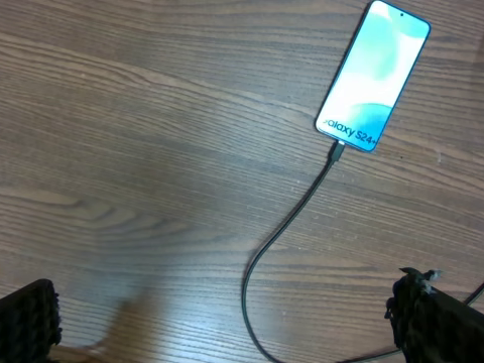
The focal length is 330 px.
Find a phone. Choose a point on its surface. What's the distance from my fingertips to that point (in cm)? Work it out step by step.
Where the fingertips would meet: at (212, 298), depth ≈ 9.5 cm
Phone: at (388, 43), depth ≈ 36.2 cm
Forward = object depth - fingertip depth = 36.2 - 9.5 = 26.7 cm
Right of the fingertips ≈ 19.4 cm
Down from the fingertips ≈ -18.8 cm
Distance = √(forward² + right² + down²) = √(26.7² + 19.4² + (-18.8)²) = 38.0 cm
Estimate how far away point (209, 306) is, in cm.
39.6
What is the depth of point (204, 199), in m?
0.382
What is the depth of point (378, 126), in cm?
37.1
